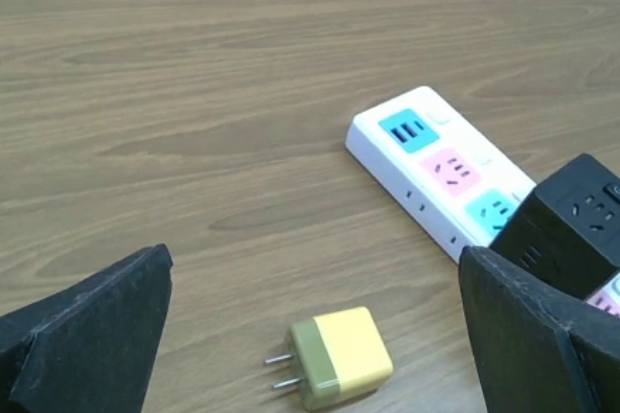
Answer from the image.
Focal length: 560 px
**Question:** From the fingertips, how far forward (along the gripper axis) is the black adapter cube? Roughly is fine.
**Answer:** Close to 8 cm.

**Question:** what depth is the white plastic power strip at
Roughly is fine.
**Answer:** 36 cm from the camera.

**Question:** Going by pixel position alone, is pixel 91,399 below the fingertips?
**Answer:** Yep.

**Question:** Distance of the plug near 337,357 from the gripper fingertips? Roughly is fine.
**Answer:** 14 cm, roughly.

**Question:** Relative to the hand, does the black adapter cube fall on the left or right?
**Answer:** Right, I think.

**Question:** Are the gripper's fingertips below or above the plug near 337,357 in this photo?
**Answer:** The gripper's fingertips appear above the plug near 337,357 in the photo.

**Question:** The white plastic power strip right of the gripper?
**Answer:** Yep

